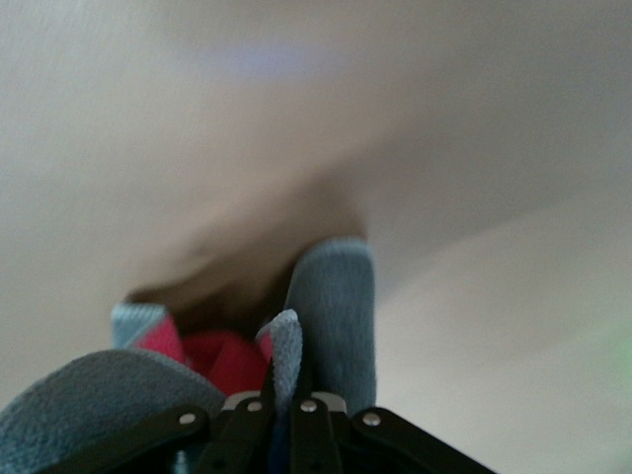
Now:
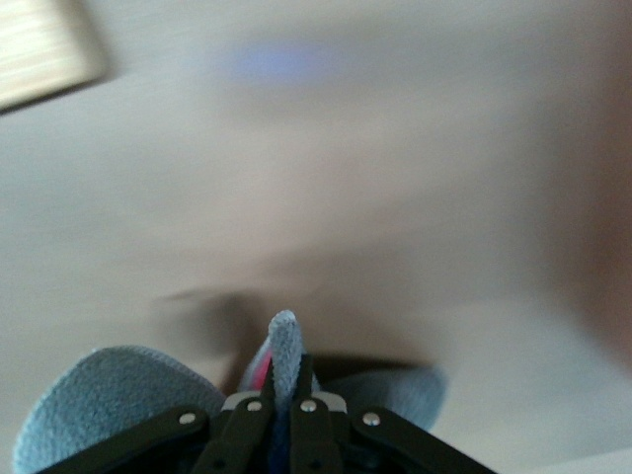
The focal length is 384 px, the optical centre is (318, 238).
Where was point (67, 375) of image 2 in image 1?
moved
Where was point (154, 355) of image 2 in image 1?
moved
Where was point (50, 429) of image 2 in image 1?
moved
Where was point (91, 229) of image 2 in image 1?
out of view
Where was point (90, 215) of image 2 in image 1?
out of view
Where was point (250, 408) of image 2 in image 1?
on the gripper
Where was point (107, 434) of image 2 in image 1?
moved
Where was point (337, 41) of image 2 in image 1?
out of view
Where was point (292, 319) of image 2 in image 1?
moved
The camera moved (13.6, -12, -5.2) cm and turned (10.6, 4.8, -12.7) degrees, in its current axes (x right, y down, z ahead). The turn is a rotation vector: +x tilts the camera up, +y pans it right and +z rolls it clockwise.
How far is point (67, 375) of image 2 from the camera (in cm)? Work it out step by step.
In image 1: it moved, so can't triangulate
Depth ≈ 13.1 cm
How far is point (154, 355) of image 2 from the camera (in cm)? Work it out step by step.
In image 1: it moved, so can't triangulate
Depth ≈ 14.3 cm
